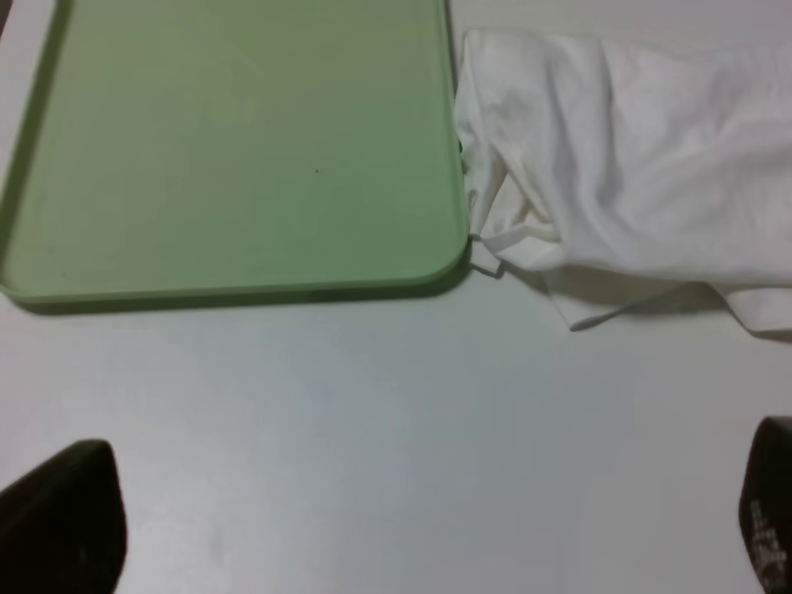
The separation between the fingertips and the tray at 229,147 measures 32.5 centimeters.
